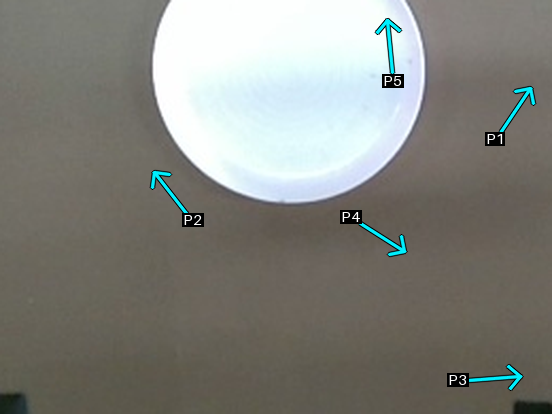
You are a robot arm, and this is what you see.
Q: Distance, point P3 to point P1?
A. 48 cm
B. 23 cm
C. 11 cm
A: B
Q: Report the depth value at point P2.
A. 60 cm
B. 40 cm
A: A
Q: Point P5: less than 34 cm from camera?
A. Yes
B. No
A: B
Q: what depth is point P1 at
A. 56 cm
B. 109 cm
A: A
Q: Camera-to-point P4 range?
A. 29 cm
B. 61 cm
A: B
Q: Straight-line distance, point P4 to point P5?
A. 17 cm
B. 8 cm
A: A
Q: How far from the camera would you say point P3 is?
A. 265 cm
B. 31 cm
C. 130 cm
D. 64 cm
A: D
